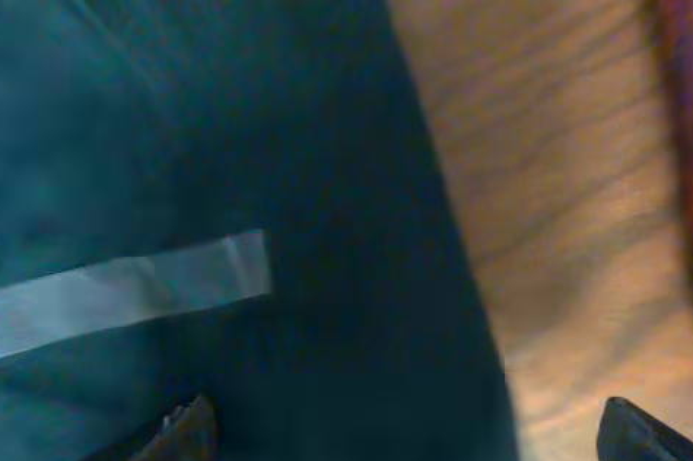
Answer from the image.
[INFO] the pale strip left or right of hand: left
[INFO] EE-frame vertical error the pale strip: 0.4 inches up
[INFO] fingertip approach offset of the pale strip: 1.3 inches
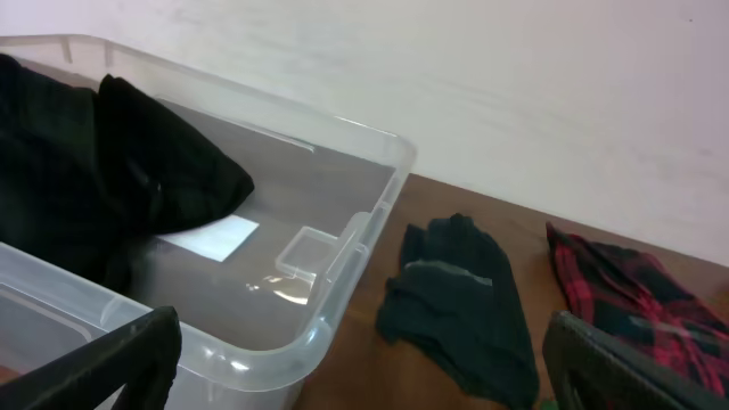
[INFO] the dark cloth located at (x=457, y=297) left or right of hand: right
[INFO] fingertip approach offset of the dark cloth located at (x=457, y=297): 7.5 inches
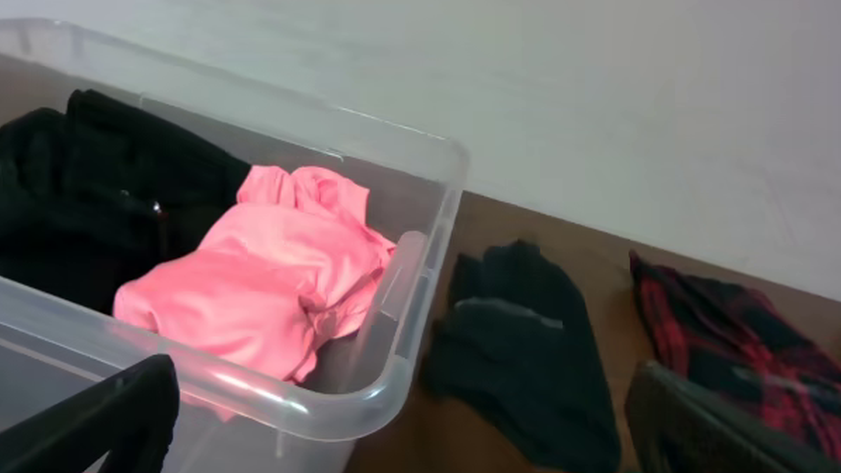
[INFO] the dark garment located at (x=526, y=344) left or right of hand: right
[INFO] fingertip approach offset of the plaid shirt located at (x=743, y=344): 9.5 inches
